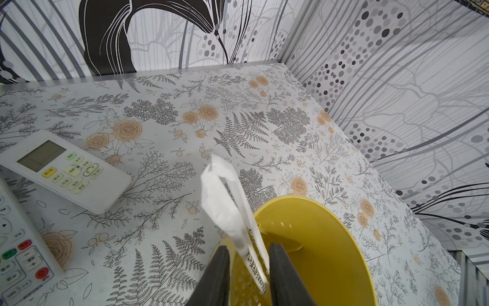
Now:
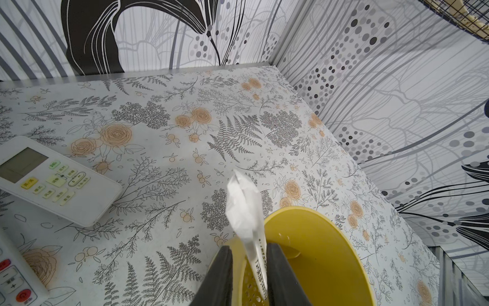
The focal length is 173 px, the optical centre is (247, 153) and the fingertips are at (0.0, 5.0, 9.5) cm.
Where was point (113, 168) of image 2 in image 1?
[124, 161]
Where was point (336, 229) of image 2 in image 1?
[341, 225]
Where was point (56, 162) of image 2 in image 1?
[72, 154]
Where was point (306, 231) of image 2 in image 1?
[307, 222]
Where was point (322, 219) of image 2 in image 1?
[323, 210]
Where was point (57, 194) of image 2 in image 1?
[73, 183]
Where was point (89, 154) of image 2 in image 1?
[102, 148]
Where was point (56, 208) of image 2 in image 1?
[71, 196]
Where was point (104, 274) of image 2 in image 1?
[113, 259]
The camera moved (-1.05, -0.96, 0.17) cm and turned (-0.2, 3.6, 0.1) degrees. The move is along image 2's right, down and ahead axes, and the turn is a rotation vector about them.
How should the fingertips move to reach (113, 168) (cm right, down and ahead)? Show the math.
Match in image 1: (124, 161)
Lens distortion: small
With the camera's turn undone = (124, 161) rotated by (0.2, -3.6, -0.1) degrees = (107, 161)
Shift in y = 161 - 168 = -7 px, too small to triangulate
Depth ≈ 24.2 cm
Right of the camera ≈ -18.9 cm
Down from the camera ≈ 1.9 cm
From the fingertips = (right, down, depth) - fingertips = (-18.9, 1.9, 24.2) - (0.0, 5.0, 9.5) = (-18.9, -3.1, 14.7) cm
Between the fingers? no
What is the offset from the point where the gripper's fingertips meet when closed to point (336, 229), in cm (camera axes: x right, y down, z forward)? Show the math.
Match in image 1: (341, 225)
Lens distortion: small
With the camera's turn undone = (341, 225) rotated by (0.2, -3.6, -0.1) degrees = (327, 222)
Shift in x = 327 - 336 = -9 px, too small to triangulate
Depth ≈ 15.3 cm
Right of the camera ≈ 7.8 cm
Down from the camera ≈ 6.3 cm
From the fingertips = (right, down, depth) - fingertips = (7.8, 6.3, 15.3) - (0.0, 5.0, 9.5) = (7.8, 1.3, 5.8) cm
Between the fingers? no
